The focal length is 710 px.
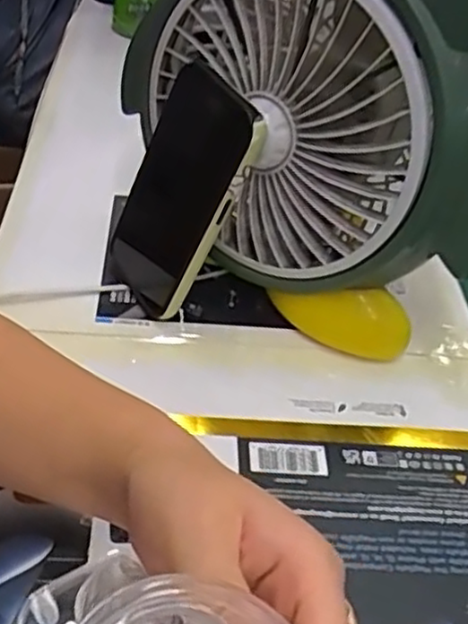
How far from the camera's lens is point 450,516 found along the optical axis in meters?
0.39

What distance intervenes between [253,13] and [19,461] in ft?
0.89

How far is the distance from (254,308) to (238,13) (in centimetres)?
18.3

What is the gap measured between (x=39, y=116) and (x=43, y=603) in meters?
0.54

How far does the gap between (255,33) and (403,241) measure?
0.14m

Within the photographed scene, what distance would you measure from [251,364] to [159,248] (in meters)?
0.16

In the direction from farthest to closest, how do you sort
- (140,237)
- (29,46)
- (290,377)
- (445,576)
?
(29,46), (140,237), (290,377), (445,576)

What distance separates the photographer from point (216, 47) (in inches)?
16.21

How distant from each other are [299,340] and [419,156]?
0.14 metres

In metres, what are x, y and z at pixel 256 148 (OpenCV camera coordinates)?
(0.011, -0.087, 0.381)

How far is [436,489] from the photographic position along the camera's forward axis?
396 mm

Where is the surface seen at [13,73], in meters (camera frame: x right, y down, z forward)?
(-0.368, -0.397, 1.144)

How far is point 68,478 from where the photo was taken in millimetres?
294

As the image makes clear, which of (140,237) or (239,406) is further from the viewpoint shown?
(140,237)

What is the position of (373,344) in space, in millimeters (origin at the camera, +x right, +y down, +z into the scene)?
(86, 21, 456)

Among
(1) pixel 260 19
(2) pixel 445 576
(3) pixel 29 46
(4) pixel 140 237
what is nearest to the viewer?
(2) pixel 445 576

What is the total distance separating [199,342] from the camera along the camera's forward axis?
17.94 inches

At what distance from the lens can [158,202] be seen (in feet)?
1.73

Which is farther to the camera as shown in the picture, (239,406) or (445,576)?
(239,406)

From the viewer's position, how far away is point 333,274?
17.09 inches

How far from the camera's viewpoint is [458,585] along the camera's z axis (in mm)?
356

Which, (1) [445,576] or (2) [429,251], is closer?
(1) [445,576]

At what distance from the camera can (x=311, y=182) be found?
40.9 centimetres
